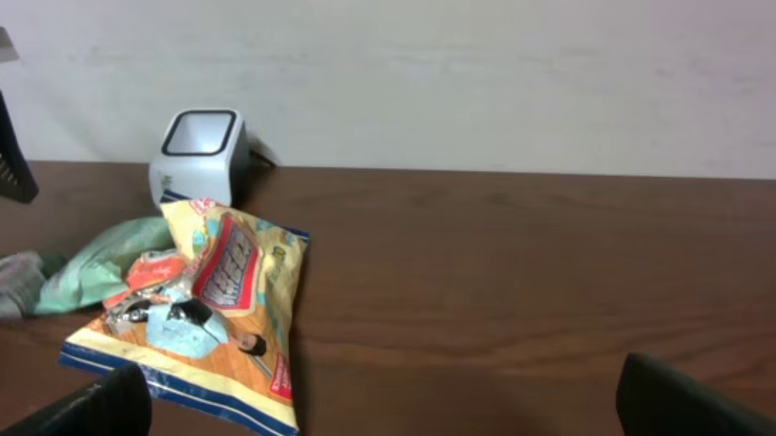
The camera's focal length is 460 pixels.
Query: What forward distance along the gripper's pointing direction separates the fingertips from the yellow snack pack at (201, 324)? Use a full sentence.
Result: The yellow snack pack at (201, 324) lies ahead of the gripper tips, along the gripper axis, by 13.8cm.
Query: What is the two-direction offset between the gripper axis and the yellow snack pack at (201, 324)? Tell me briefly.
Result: Move 9.7cm left and 7.9cm down.
